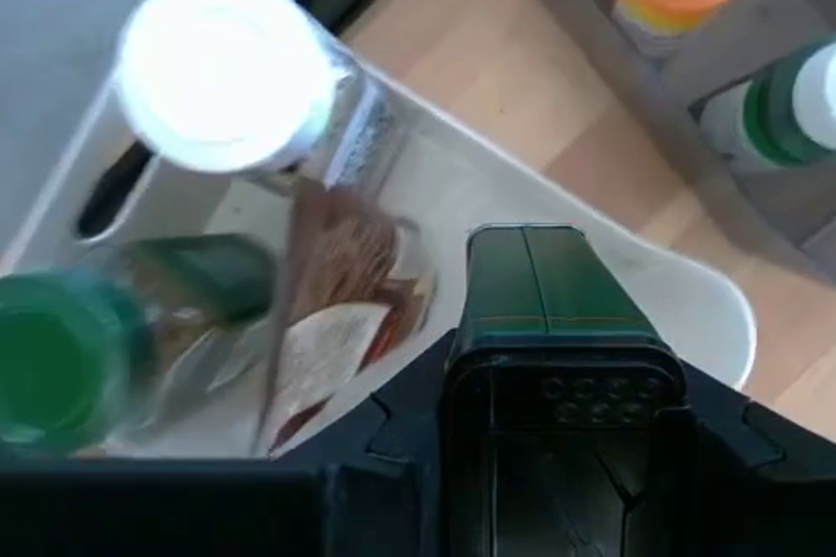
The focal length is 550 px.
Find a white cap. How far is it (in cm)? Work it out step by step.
Pixel: (223, 86)
Edges: (114, 82), (328, 60)
Size in pixels = sqrt((328 - 114)^2 + (82 - 60)^2) = 215 px
Real size ≈ 4.7 cm
Depth = focal length * real size / size in pixels = 550 * 4.7 / 215 = 12.0 cm
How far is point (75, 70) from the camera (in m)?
0.235
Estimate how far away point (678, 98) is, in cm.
22.7
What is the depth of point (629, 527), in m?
0.076
